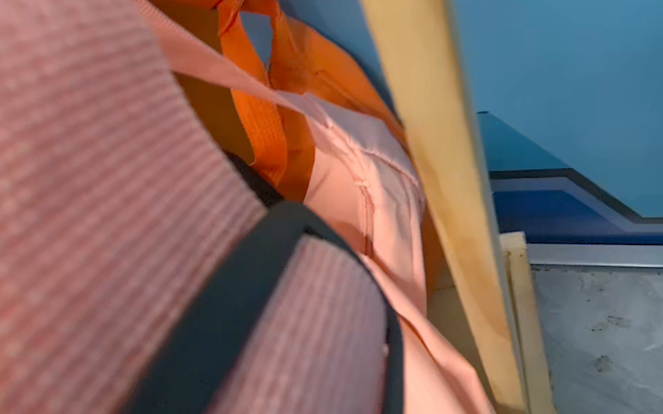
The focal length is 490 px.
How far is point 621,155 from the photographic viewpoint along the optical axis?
0.365 m

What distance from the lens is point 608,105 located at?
337 millimetres

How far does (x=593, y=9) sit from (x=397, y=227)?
17.9cm

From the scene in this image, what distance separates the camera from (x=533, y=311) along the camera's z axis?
0.348 m

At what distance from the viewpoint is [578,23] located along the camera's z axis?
0.299 metres

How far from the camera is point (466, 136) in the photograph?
11.9cm

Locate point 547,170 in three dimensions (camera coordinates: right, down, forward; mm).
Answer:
(187, -30, 400)

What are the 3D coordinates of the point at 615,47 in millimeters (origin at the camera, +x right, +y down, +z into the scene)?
(190, -99, 303)

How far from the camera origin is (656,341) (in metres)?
0.356

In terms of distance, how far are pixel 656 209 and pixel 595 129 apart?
0.106 meters

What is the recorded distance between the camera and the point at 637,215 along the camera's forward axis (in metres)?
0.407

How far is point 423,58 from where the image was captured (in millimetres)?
102

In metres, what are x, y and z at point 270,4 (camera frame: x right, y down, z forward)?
(-0.037, -0.121, 0.321)

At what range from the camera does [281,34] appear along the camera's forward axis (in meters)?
0.330

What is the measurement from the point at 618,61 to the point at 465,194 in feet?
0.827
